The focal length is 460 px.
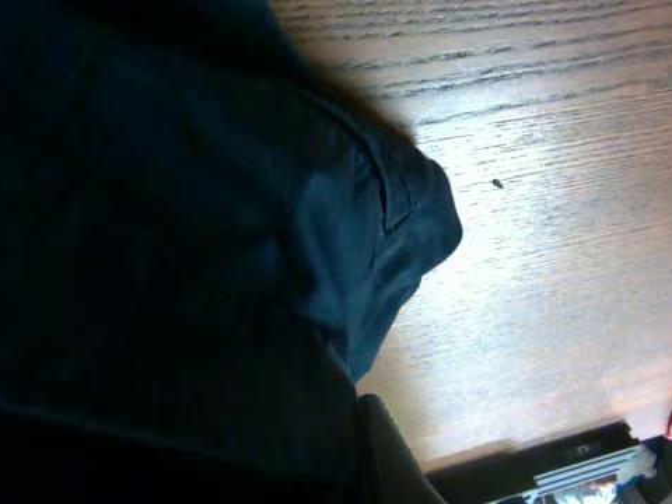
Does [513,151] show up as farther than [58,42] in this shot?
Yes

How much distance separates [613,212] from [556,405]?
0.607 ft

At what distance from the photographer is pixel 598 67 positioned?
150 millimetres

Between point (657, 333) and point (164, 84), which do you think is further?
point (657, 333)

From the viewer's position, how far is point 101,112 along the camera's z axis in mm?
123

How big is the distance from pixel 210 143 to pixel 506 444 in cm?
34.0

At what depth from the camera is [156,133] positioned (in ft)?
0.42

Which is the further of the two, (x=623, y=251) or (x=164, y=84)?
(x=623, y=251)

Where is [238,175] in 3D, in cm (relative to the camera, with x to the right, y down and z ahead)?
(-2.8, -2.2, 13.2)

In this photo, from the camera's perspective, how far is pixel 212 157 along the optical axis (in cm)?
13.0

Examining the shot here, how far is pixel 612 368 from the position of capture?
1.010 ft

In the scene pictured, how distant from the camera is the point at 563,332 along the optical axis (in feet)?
0.85

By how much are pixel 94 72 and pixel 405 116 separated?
90 mm

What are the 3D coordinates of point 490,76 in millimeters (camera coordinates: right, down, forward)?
(50, -57, 144)

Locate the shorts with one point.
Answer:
(116,210)

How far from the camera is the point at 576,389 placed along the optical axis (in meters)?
0.32

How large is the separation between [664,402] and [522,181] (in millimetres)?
327

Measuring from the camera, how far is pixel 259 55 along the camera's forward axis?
0.408 feet
